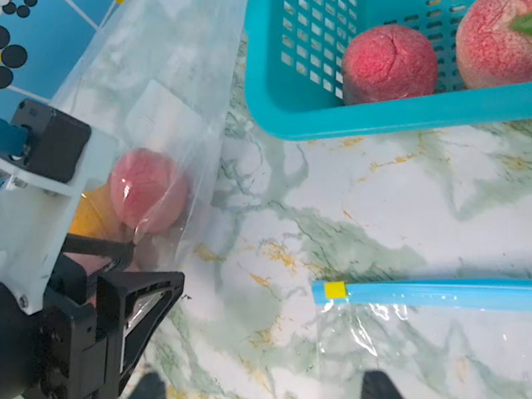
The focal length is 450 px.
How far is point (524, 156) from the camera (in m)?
0.26
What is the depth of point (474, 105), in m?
0.18
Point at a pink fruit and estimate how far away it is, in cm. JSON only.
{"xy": [391, 63], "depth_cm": 25.5}
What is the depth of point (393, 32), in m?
0.26
